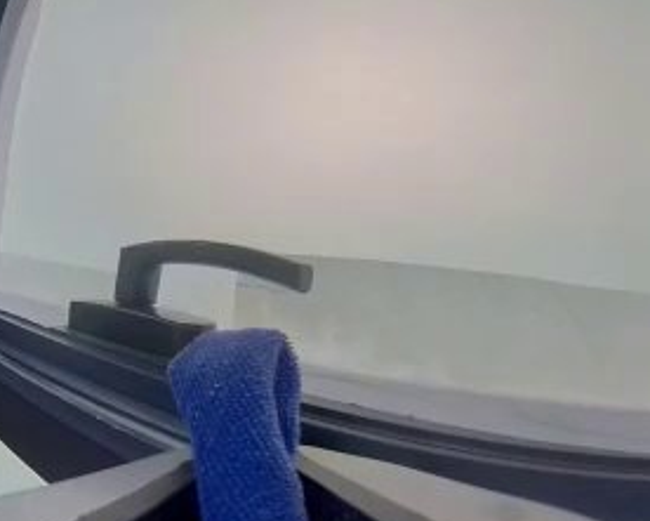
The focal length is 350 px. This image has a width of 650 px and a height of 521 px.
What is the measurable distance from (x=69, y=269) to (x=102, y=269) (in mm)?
51

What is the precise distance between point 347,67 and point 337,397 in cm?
16.9

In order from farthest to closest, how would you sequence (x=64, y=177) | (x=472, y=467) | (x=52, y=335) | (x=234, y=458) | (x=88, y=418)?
(x=64, y=177) → (x=52, y=335) → (x=88, y=418) → (x=472, y=467) → (x=234, y=458)

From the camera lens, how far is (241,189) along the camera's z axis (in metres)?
0.204

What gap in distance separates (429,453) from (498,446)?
24 millimetres

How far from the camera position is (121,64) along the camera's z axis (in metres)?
0.254

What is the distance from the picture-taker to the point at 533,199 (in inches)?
6.05

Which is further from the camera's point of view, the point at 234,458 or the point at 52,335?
the point at 52,335

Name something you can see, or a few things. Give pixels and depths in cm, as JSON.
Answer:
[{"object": "cloth", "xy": [241, 512], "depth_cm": 6.8}, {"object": "handle", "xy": [203, 253], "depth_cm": 17.4}]

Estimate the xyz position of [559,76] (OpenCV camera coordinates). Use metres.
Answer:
(0.114, -0.087, 0.151)

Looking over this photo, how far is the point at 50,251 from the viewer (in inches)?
10.75

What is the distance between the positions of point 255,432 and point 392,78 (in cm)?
17.6

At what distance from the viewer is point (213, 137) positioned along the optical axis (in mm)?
214

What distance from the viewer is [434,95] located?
0.170m

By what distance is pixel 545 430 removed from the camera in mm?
120

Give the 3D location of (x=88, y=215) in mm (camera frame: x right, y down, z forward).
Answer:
(-196, -40, 254)

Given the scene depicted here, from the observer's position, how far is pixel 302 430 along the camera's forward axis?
4.83 inches

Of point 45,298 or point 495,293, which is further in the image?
point 45,298
